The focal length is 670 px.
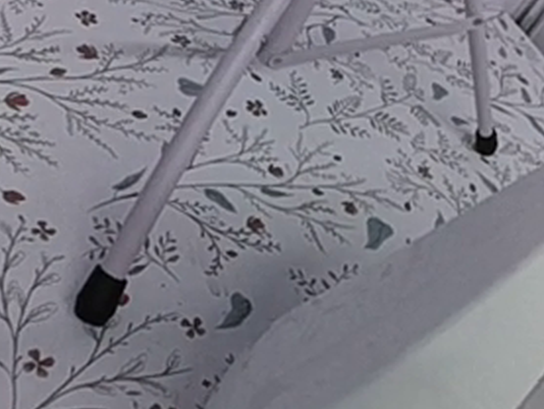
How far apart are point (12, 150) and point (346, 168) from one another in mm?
231

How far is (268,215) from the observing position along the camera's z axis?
41.5cm

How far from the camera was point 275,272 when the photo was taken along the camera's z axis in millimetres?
387

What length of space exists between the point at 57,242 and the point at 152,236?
54mm

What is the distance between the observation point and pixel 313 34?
1.914 ft

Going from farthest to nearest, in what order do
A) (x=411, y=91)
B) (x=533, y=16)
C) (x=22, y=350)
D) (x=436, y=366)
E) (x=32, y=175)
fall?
(x=533, y=16) > (x=411, y=91) > (x=32, y=175) > (x=22, y=350) > (x=436, y=366)

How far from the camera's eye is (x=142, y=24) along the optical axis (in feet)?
1.600

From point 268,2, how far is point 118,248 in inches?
5.24

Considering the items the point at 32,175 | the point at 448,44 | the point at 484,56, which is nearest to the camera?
the point at 32,175

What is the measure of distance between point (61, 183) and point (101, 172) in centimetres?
2.6

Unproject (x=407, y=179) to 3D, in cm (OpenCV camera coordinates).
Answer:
(10.2, -1.9, 49.7)

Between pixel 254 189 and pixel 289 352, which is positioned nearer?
pixel 289 352

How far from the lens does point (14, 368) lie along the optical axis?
285 millimetres

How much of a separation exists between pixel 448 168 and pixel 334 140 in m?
0.107

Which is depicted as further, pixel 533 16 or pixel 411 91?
pixel 533 16

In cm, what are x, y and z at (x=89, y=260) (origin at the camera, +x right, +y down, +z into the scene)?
(-9.5, 2.9, 34.0)

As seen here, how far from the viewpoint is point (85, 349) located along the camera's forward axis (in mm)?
307

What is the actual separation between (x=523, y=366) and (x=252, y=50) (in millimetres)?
190

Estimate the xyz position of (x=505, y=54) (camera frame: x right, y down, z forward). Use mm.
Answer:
(276, -181, 751)

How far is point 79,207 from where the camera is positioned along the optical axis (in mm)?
360

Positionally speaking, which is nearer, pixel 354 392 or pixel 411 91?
pixel 354 392

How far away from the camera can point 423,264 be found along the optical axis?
0.213m

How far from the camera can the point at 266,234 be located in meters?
0.403
